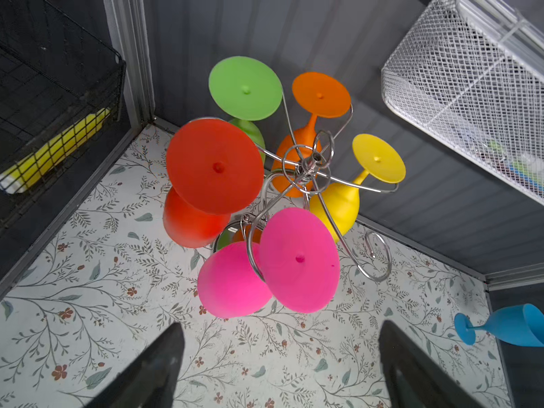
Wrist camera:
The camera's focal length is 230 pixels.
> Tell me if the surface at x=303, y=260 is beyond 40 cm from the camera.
No.
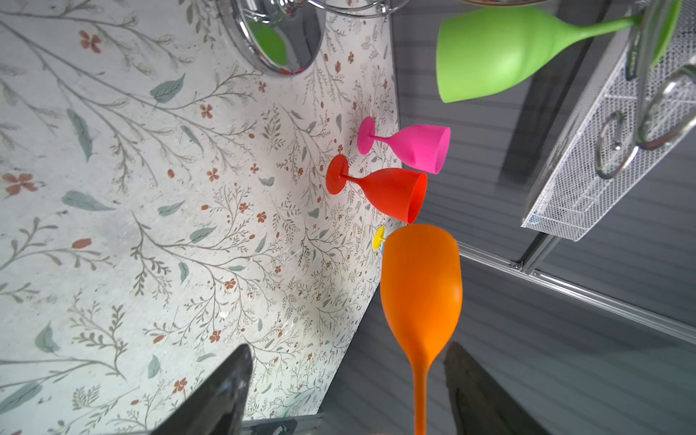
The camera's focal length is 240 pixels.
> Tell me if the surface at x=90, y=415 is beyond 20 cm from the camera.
Yes.
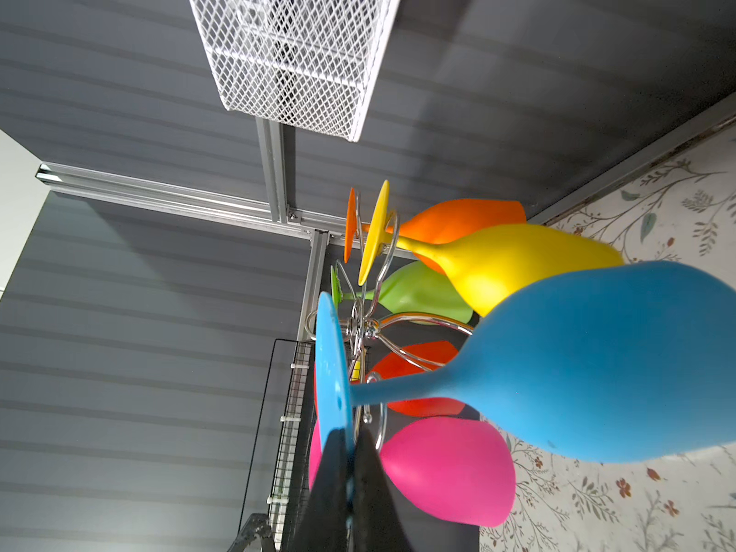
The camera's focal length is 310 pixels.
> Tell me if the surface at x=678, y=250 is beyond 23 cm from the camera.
Yes.
